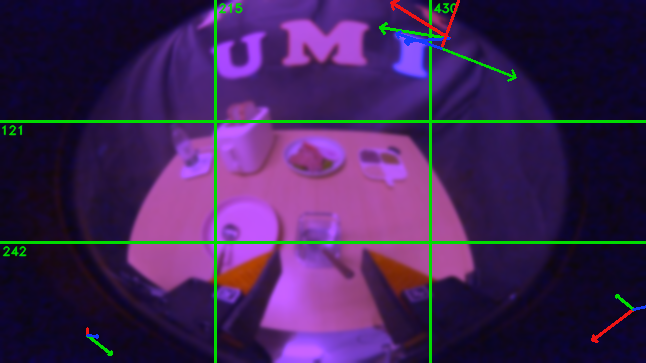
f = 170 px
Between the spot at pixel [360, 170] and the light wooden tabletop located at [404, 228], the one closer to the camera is the light wooden tabletop located at [404, 228].
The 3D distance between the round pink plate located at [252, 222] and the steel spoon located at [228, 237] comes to 0.076 m.
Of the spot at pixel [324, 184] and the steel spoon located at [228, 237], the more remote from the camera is the spot at pixel [324, 184].
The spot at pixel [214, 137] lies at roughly 0.391 m from the camera.
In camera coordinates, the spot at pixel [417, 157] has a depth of 0.608 m.
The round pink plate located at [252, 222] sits 0.378 m from the camera.
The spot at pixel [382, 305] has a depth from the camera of 0.070 m.
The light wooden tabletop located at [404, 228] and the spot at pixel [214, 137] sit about 0.596 m from each other.
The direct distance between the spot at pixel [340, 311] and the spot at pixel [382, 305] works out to 0.263 m.
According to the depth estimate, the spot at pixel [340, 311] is 0.230 m from the camera.
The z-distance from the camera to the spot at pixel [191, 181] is 0.482 m.
